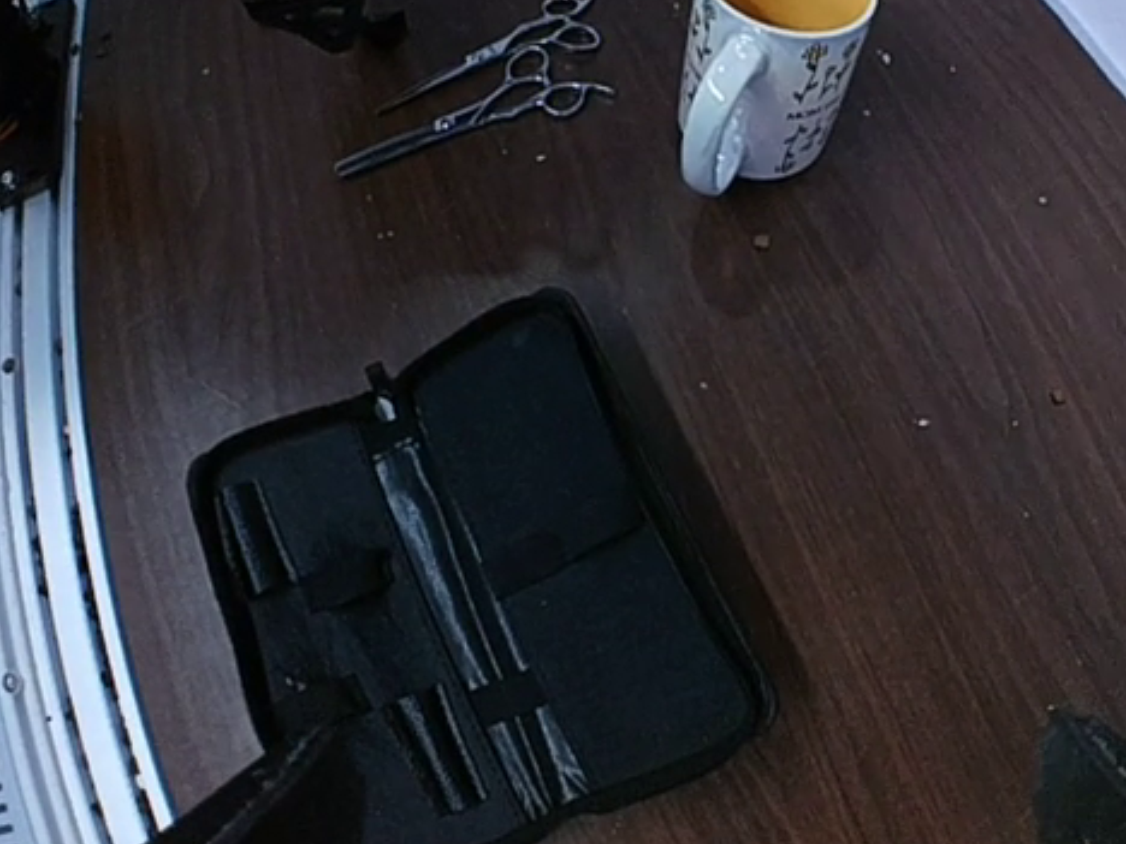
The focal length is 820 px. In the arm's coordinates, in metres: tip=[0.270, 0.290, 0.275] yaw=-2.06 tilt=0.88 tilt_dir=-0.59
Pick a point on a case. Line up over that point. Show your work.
Case: at (458, 568)
Spot straight below the gripper: (626, 744)
Offset right in the image ≈ -0.075 m
Offset up in the image ≈ 0.075 m
Image right, in the arm's axes = (cos(yaw), sin(yaw)) = (cos(-2.06), sin(-2.06)) = (-0.470, -0.883)
Image up, in the arm's axes = (-sin(yaw), cos(yaw)) = (0.883, -0.470)
Move = offset right * image right + offset up * image up = -0.075 * (-0.470, -0.883) + 0.075 * (0.883, -0.470) = (0.101, 0.031) m
New position = tip + move = (0.270, 0.290) + (0.101, 0.031) = (0.371, 0.321) m
Length of the move = sqrt(0.101^2 + 0.031^2) = 0.106 m
Lined up to begin with (within 0.02 m)? 0.106 >= 0.02, so no
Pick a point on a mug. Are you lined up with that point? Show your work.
Mug: at (766, 68)
Spot straight below the gripper: (626, 744)
Offset right in the image ≈ 0.056 m
Offset up in the image ≈ 0.285 m
Image right, in the arm's axes = (cos(yaw), sin(yaw)) = (cos(-2.06), sin(-2.06)) = (-0.470, -0.883)
Image up, in the arm's axes = (-sin(yaw), cos(yaw)) = (0.883, -0.470)
Move = offset right * image right + offset up * image up = 0.056 * (-0.470, -0.883) + 0.285 * (0.883, -0.470) = (0.225, -0.183) m
New position = tip + move = (0.270, 0.290) + (0.225, -0.183) = (0.495, 0.107) m
Length of the move = sqrt(0.225^2 + (-0.183)^2) = 0.290 m
Lined up (within 0.02 m)? 0.290 >= 0.02, so no
